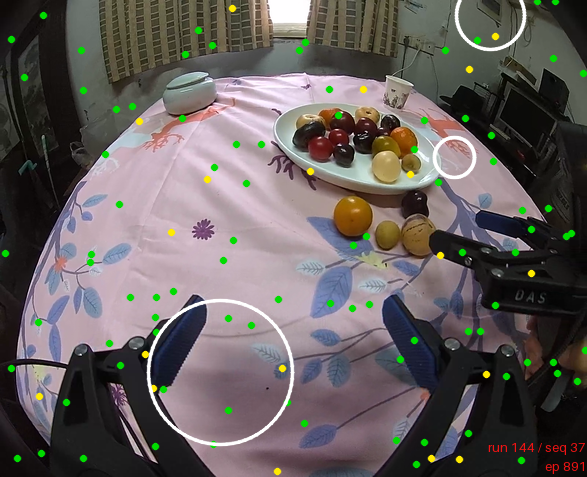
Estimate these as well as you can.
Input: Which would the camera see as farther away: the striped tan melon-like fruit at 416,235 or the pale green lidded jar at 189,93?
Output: The pale green lidded jar sits farther back.
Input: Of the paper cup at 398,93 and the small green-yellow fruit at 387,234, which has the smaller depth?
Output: The small green-yellow fruit, I think.
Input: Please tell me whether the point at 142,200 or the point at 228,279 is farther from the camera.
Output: It's the point at 142,200.
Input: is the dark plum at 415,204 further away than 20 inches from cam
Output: no
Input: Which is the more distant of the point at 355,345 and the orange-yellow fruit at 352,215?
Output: It would be the orange-yellow fruit at 352,215.
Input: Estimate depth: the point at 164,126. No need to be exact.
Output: Roughly 16 inches from the viewpoint.
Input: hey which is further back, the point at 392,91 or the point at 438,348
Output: My answer is the point at 392,91.
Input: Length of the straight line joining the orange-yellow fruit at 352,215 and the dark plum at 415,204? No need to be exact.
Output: It's about 3 inches.
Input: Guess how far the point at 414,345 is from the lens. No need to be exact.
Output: I'd say 3 inches.
